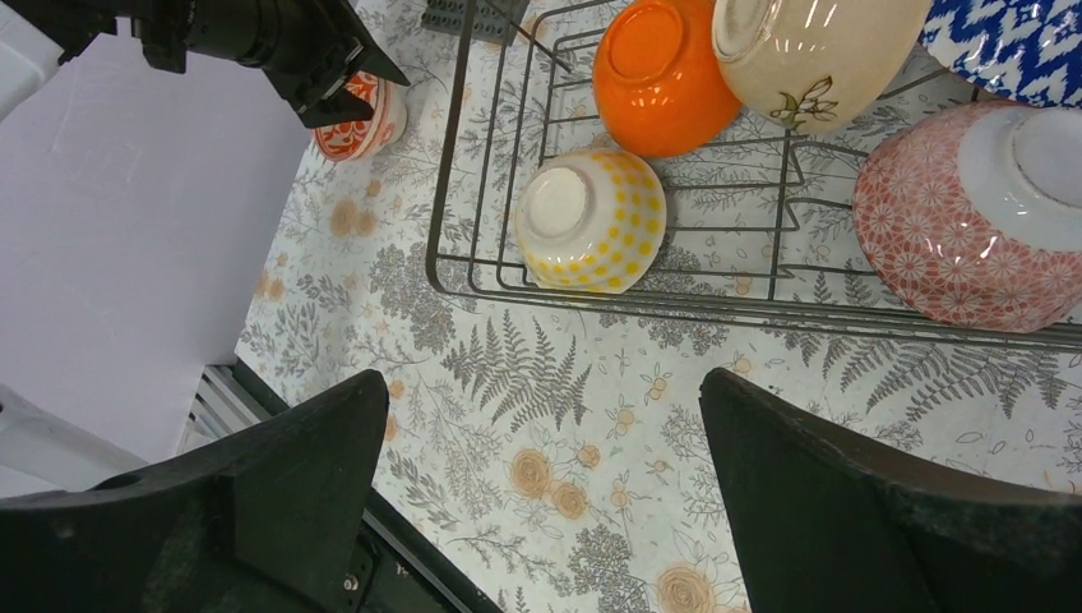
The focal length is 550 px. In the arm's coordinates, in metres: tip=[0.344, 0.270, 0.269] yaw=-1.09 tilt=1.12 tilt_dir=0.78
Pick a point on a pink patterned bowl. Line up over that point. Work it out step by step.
Pink patterned bowl: at (967, 198)
Where the gripper would land: (758, 392)
Offset right in the image: about 0.114 m
Offset up in the image: about 0.077 m
Image right, in the arm's axes = (cos(yaw), sin(yaw)) = (cos(-1.09), sin(-1.09)) = (0.462, -0.887)
Image up, in the arm's axes = (-sin(yaw), cos(yaw)) = (0.887, 0.462)
Move = offset right * image right + offset up * image up = 0.114 * (0.462, -0.887) + 0.077 * (0.887, 0.462) = (0.121, -0.066) m
Goal = tip + move = (0.344, 0.270) + (0.121, -0.066) = (0.465, 0.204) m
Length of the move = sqrt(0.121^2 + (-0.066)^2) = 0.138 m
Lined up before moving (within 0.02 m)? 0.138 >= 0.02, so no
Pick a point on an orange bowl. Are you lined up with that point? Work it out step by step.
Orange bowl: at (666, 101)
Where the gripper would land: (758, 392)
Offset right in the image: about -0.029 m
Offset up in the image: about 0.186 m
Image right, in the arm's axes = (cos(yaw), sin(yaw)) = (cos(-1.09), sin(-1.09)) = (0.462, -0.887)
Image up, in the arm's axes = (-sin(yaw), cos(yaw)) = (0.887, 0.462)
Move = offset right * image right + offset up * image up = -0.029 * (0.462, -0.887) + 0.186 * (0.887, 0.462) = (0.152, 0.112) m
Goal = tip + move = (0.344, 0.270) + (0.152, 0.112) = (0.496, 0.382) m
Length of the move = sqrt(0.152^2 + 0.112^2) = 0.189 m
Lined up (within 0.02 m)? 0.189 >= 0.02, so no
